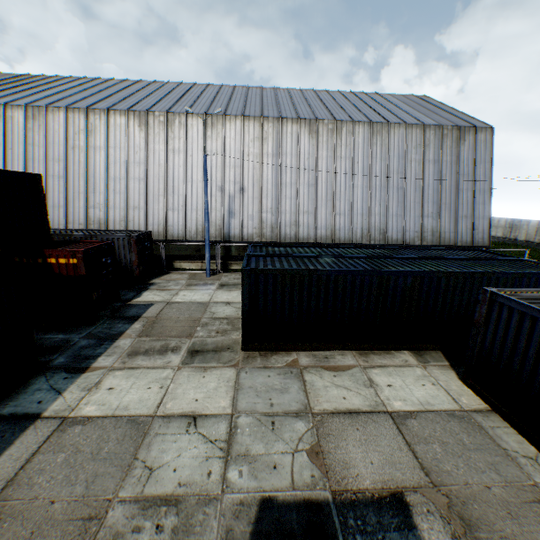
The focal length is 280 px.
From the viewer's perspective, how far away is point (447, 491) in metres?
5.21

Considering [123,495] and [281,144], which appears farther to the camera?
[281,144]

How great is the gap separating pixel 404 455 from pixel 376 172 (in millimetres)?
20994

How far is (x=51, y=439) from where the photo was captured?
245 inches

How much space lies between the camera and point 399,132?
2247cm

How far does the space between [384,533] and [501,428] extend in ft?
14.3

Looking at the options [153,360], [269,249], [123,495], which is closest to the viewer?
[123,495]

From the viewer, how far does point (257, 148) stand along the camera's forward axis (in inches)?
866

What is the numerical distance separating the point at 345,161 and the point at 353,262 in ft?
46.9

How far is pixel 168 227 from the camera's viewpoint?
21.8 metres

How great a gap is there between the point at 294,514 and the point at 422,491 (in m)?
2.45

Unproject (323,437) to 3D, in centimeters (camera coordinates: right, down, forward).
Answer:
(123, 380, 640)

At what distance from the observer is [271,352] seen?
995cm

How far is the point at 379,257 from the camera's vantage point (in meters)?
11.9

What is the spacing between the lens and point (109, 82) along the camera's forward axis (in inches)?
1157

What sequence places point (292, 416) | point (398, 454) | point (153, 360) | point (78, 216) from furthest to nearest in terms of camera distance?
point (78, 216)
point (153, 360)
point (292, 416)
point (398, 454)

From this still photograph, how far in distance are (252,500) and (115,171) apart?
76.0 ft

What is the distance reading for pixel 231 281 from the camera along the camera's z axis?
1839cm

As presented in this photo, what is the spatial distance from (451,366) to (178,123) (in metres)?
23.0

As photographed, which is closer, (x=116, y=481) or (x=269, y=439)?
(x=116, y=481)

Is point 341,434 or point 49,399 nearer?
point 341,434

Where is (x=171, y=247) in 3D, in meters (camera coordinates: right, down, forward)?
(-7.56, -1.71, 21.94)

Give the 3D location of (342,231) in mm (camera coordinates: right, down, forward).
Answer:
(5760, -3093, 22386)
